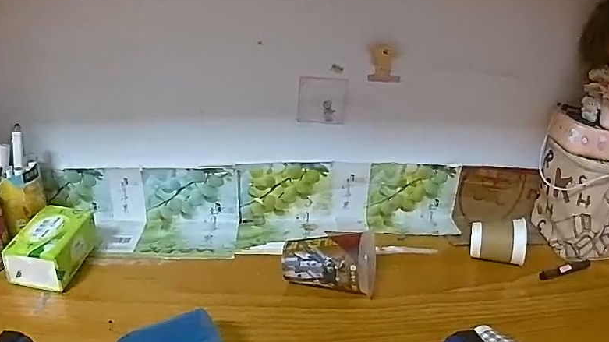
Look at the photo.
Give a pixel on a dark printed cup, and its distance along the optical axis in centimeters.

(331, 263), 57 centimeters

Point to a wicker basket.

Wicker basket not visible

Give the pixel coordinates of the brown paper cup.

(500, 240)

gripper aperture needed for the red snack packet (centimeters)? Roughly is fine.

Not in view

